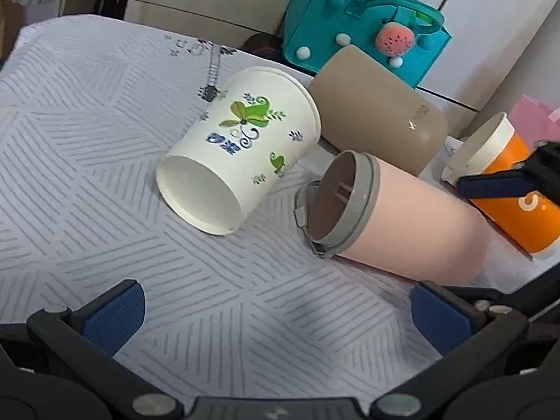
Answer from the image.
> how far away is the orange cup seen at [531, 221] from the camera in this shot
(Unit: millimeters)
About 339 mm
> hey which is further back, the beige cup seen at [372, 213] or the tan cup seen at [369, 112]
The tan cup
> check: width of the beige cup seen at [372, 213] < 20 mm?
No
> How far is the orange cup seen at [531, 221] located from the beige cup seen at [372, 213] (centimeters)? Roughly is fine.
About 22 cm
